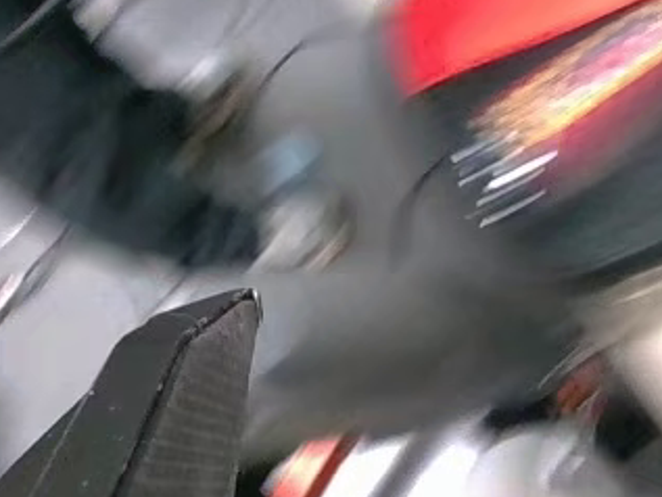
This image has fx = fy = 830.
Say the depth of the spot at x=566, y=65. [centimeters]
approx. 20.8 centimeters
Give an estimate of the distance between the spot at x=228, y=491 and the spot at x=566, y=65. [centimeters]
approx. 15.3 centimeters
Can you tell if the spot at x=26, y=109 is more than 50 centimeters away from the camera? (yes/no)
yes
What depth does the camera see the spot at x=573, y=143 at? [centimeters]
approx. 19.9 centimeters
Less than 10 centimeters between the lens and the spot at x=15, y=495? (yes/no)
yes
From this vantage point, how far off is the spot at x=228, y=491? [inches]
approx. 3.9 inches
